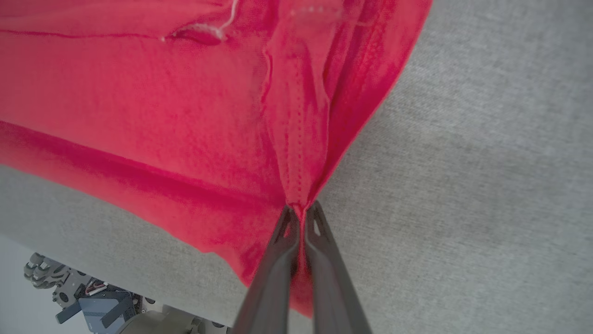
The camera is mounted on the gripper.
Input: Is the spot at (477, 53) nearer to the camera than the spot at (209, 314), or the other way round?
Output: The spot at (477, 53) is the nearer one.
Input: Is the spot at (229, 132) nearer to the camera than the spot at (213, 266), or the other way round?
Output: The spot at (229, 132) is the nearer one.
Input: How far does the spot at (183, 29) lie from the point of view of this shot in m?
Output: Estimated at 0.097m.
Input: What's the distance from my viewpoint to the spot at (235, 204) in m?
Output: I'd estimate 0.114m.
